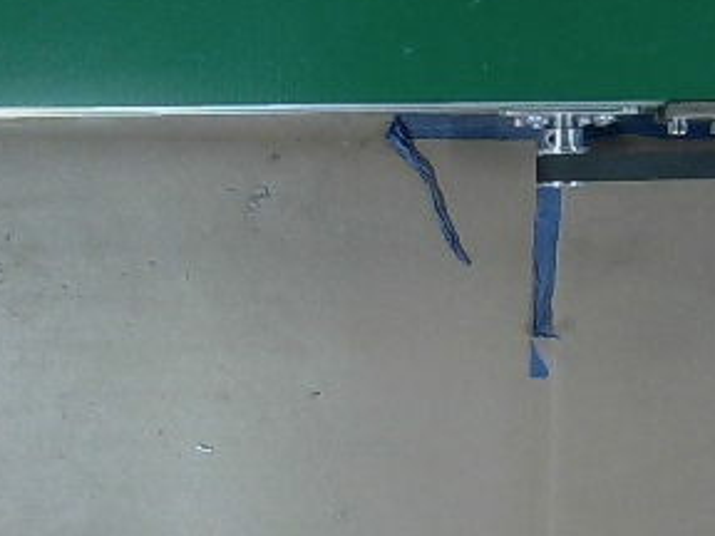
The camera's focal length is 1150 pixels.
- How far is the spot at <321, 437> from the spot at <562, 343>? Measure in meters.
- Measured point to point, the spot at <321, 437> and the spot at <562, 343> are 0.108 m apart.
- Could you estimate how far the spot at <500, 512> is from the camera? Measure in meters.
- Seen from the camera, the spot at <500, 512> lies at a depth of 0.475 m.
- Depth estimate for the spot at <28, 363>, please. Measure in meters.
- Relative to the camera, the spot at <28, 363> sits at a depth of 0.491 m.
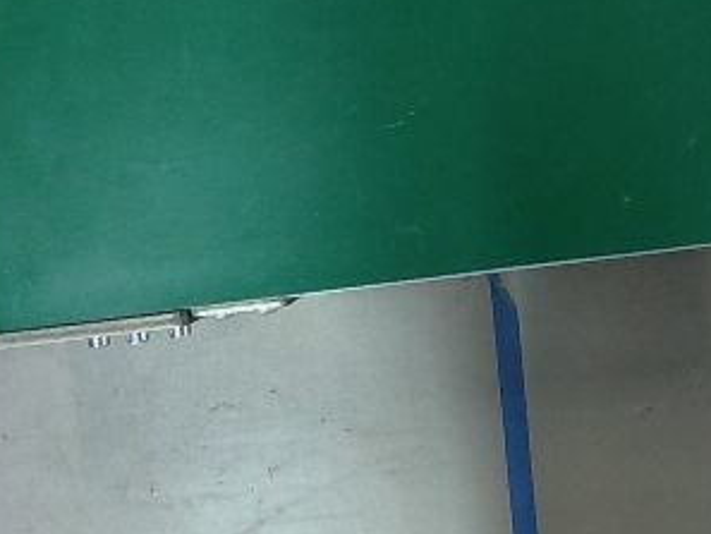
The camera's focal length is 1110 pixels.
- How far is the spot at <183, 235> from the spot at <49, 228>? Measure in meters.
- Measured point to point, the spot at <183, 235> and the spot at <49, 228> are 0.045 m apart.
- Could you estimate how far the spot at <470, 137> is from the camera? Measure in meters.
- Seen from the camera, the spot at <470, 137> lies at a depth of 0.371 m.
- Depth estimate for the spot at <338, 82>, please. Measure in meters.
- Relative to the camera, the spot at <338, 82> sits at a depth of 0.374 m.
